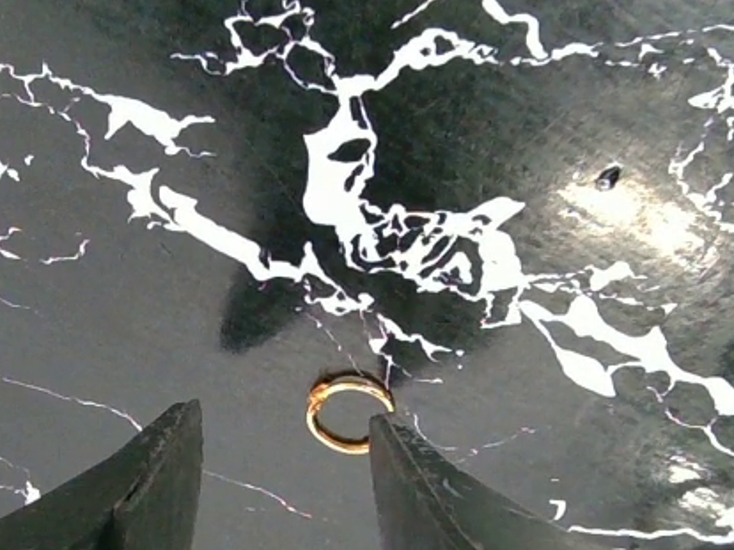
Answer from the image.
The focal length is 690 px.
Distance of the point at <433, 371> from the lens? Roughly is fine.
16 centimeters
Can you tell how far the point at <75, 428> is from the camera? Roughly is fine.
17 centimeters
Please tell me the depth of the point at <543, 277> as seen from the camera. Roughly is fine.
14 centimeters
